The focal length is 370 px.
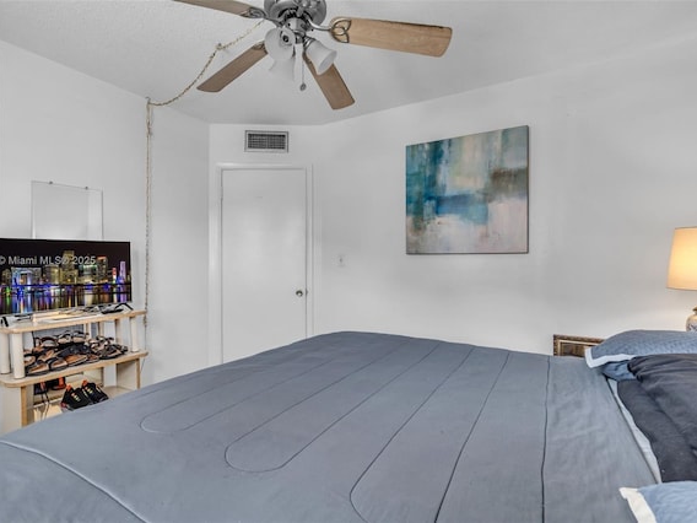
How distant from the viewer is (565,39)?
86.2 inches

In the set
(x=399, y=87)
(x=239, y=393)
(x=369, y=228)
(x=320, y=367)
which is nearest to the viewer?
(x=239, y=393)

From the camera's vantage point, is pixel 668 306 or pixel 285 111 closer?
pixel 668 306

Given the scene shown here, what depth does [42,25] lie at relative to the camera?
196cm

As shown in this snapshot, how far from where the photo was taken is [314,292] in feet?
11.5

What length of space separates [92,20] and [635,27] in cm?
290

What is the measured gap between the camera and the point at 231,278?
351 centimetres

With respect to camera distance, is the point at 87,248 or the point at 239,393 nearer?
the point at 239,393

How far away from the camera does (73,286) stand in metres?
2.30

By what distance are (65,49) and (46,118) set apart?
440 mm

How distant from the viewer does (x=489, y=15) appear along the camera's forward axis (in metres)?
1.96

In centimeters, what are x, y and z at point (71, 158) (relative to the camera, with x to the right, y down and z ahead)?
(-186, -69, 243)

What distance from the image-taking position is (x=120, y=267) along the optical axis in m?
2.57

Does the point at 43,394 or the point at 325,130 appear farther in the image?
the point at 325,130

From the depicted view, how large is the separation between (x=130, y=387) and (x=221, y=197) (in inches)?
70.5

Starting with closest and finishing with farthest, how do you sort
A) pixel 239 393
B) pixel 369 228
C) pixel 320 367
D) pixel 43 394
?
pixel 239 393 < pixel 320 367 < pixel 43 394 < pixel 369 228

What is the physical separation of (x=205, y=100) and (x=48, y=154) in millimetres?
1184

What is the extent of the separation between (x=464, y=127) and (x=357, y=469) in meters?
2.71

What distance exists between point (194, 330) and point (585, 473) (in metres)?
3.22

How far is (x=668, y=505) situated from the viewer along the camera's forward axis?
1.75 feet

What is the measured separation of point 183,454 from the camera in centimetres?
74

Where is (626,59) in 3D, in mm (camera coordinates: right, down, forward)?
(1675, -1220, 2348)

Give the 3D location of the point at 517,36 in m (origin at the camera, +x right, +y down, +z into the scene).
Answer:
(0.94, -1.26, 2.15)
